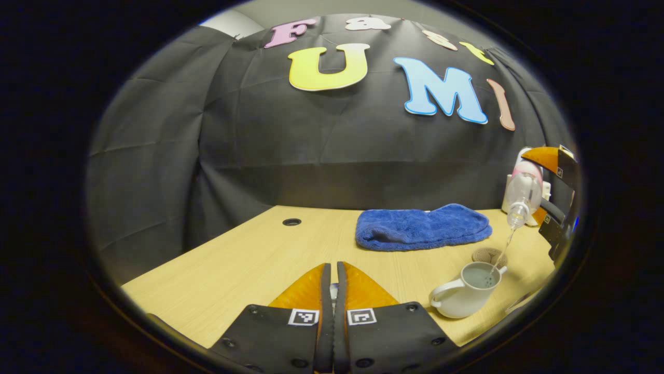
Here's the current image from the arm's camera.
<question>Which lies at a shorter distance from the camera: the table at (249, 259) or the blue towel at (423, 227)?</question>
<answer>The nearer to the camera, of the table at (249, 259) and the blue towel at (423, 227), is the table.</answer>
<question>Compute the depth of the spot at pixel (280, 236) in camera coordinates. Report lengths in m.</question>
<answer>The spot at pixel (280, 236) is at a depth of 0.397 m.</answer>
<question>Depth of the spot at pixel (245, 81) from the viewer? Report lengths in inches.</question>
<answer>Looking through the camera, the spot at pixel (245, 81) is about 20.1 in away.</answer>
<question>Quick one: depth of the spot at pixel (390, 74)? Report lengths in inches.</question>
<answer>In camera coordinates, the spot at pixel (390, 74) has a depth of 18.0 in.</answer>
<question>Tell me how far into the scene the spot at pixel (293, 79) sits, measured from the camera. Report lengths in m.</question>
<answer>Measured from the camera, the spot at pixel (293, 79) is 0.500 m away.</answer>
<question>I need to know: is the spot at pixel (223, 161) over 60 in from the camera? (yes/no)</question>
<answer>no</answer>
